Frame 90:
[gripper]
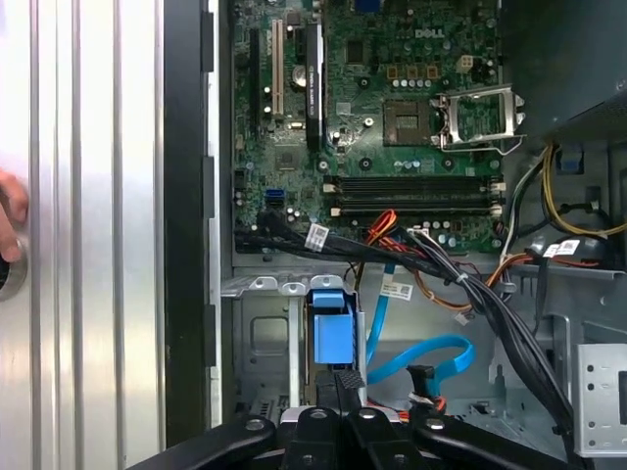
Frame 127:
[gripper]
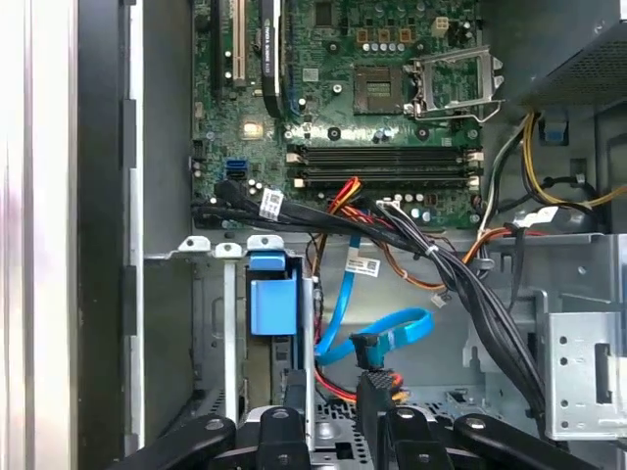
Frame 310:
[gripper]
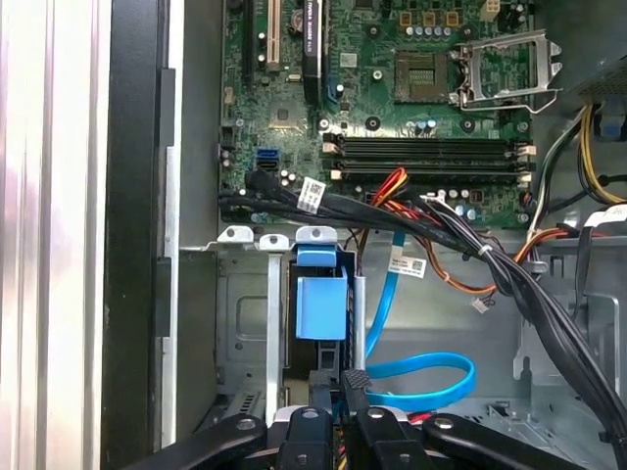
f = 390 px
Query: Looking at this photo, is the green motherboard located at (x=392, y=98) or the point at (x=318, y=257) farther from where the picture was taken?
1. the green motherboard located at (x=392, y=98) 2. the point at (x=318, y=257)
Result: 1.
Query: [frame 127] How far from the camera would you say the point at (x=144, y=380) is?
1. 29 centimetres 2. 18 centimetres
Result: 2.
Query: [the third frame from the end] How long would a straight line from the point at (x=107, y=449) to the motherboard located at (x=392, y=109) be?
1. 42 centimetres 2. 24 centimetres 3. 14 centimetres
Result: 1.
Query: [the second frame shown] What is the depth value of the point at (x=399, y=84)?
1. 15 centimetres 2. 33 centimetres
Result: 2.
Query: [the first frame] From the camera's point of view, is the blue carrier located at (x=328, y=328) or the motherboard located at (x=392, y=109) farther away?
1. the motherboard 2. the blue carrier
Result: 1.
